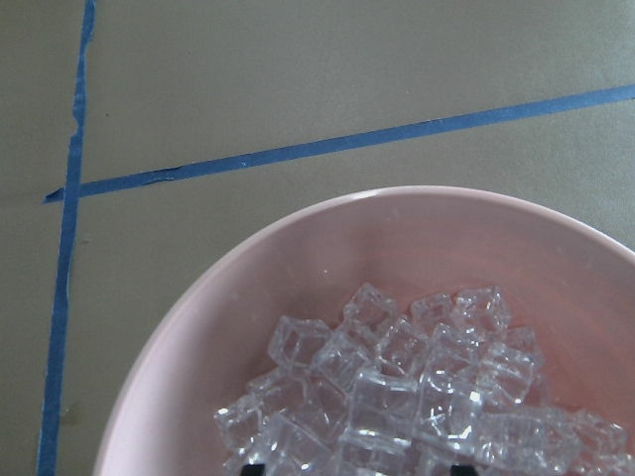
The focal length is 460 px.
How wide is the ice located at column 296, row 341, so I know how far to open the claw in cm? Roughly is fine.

2 centimeters

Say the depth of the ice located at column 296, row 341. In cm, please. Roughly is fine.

21 centimeters

